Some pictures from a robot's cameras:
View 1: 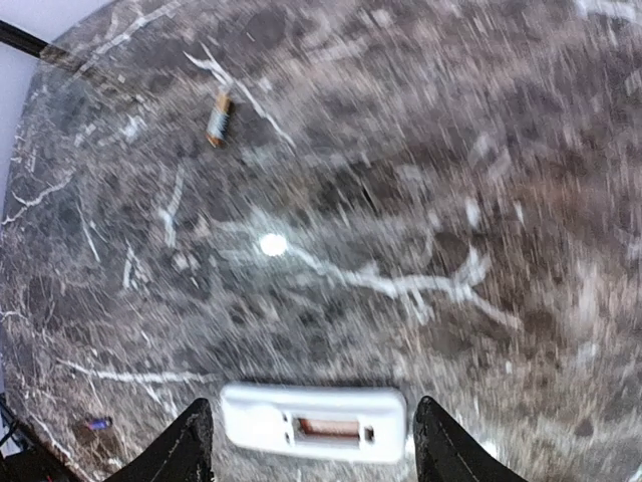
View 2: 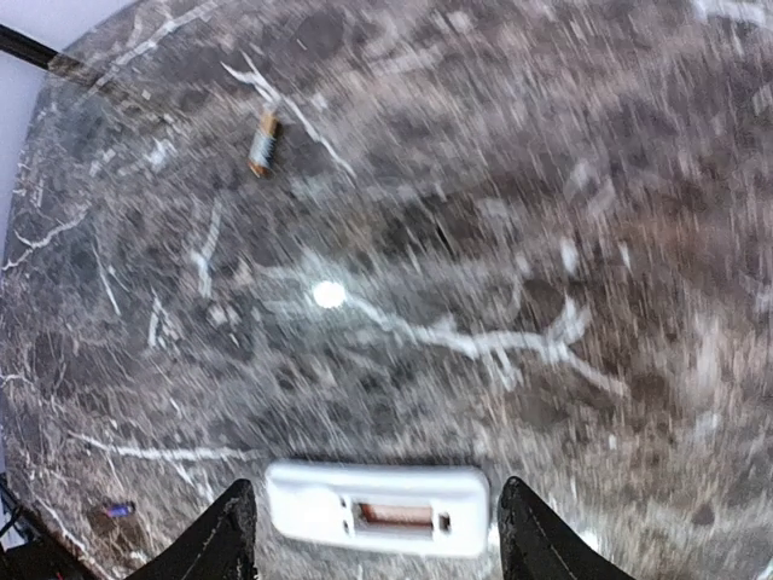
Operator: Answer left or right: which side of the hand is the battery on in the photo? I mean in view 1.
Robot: left
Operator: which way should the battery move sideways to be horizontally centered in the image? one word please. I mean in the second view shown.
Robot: right
